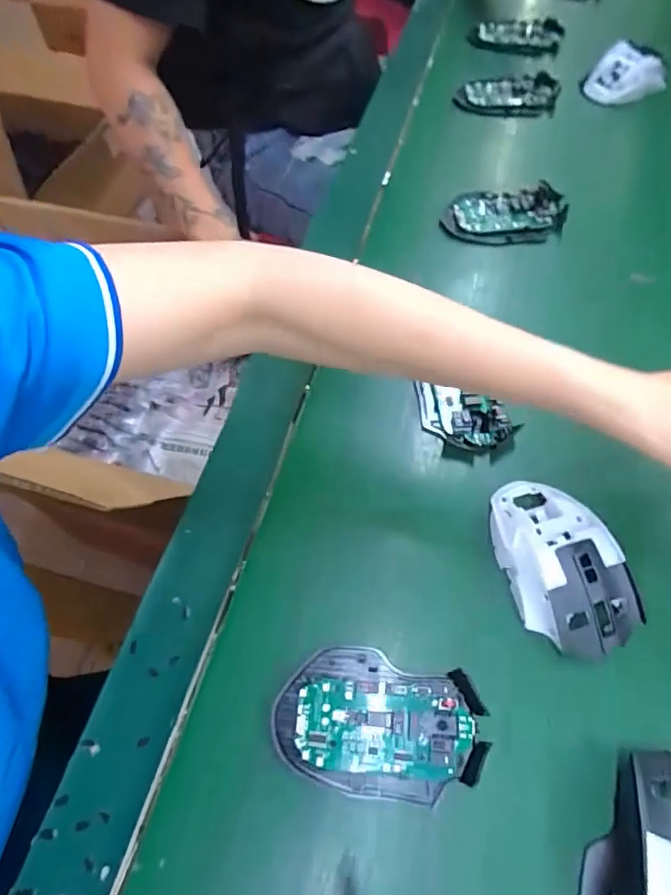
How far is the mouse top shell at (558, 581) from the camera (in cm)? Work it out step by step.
Edge pixels: (519, 481), (596, 660)
True size ≈ 12.2 cm
Size in the image = √((596 − 519)² + (660 − 481)²) = 195 px
Focal length ≈ 530 px
Depth = focal length × true size / size in the image = 530 × 12.2 / 195 = 33.2 cm
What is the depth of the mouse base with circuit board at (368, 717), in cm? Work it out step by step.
Edge pixels: (271, 714), (488, 714)
True size ≈ 12.4 cm
Size in the image = 488 − 271 = 217 px
Depth = focal length × true size / size in the image = 530 × 12.4 / 217 = 30.3 cm
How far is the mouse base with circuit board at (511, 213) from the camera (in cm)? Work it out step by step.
Edge pixels: (440, 228), (568, 207)
True size ≈ 12.7 cm
Size in the image = √((568 − 440)² + (228 − 207)²) = 130 px
Depth = focal length × true size / size in the image = 530 × 12.7 / 130 = 51.8 cm
